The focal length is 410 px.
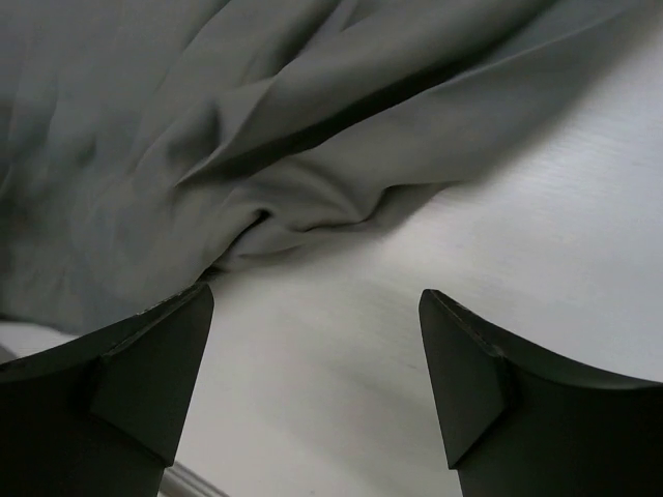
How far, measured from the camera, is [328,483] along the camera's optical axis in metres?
0.276

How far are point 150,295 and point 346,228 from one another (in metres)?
0.149

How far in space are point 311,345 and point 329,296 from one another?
0.120 ft

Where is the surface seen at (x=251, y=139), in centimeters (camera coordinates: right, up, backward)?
(-4.4, 6.3, -21.9)

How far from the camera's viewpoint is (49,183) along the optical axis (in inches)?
14.04

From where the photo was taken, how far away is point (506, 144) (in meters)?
0.221

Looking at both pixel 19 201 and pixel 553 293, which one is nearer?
pixel 553 293

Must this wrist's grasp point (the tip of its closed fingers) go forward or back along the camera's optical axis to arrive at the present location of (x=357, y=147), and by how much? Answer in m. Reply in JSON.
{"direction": "forward", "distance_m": 0.069}

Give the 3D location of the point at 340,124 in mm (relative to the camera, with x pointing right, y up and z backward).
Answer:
(5, 73, -229)

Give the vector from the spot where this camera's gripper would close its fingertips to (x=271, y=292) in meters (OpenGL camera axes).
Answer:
(-0.036, -0.010, -0.136)

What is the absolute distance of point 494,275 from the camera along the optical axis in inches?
9.22

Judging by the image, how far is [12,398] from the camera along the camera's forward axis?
0.190ft

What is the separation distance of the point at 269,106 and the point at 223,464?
26.1cm

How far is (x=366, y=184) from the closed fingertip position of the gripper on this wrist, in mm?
94

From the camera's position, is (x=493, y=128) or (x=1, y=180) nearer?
(x=493, y=128)

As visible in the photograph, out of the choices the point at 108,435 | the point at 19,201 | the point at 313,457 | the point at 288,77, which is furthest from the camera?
the point at 19,201

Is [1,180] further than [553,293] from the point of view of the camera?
Yes

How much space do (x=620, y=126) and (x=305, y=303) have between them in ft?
0.681

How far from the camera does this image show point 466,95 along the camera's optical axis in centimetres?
20.4

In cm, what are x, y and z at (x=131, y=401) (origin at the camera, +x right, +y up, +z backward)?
(-4.6, -3.4, -9.2)

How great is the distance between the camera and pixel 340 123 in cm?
22.8

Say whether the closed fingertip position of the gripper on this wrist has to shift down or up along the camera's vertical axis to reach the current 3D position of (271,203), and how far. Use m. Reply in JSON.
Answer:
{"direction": "up", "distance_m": 0.047}

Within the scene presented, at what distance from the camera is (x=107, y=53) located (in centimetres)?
33.2

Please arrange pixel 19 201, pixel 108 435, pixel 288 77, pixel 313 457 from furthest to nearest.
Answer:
pixel 19 201 → pixel 313 457 → pixel 288 77 → pixel 108 435

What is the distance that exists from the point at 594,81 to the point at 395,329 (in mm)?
176

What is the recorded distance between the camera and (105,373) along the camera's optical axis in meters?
0.081

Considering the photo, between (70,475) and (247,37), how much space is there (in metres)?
0.287
